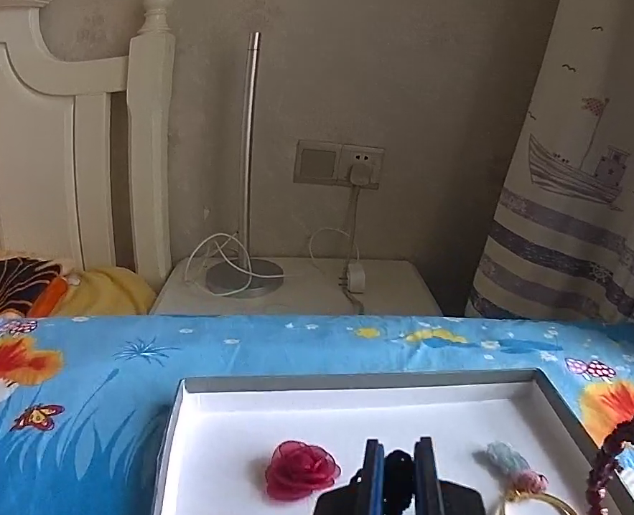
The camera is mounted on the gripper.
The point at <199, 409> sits 30.8 cm from the camera.
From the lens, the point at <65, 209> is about 84.5 cm away.
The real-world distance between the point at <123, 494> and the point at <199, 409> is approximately 8.9 cm.
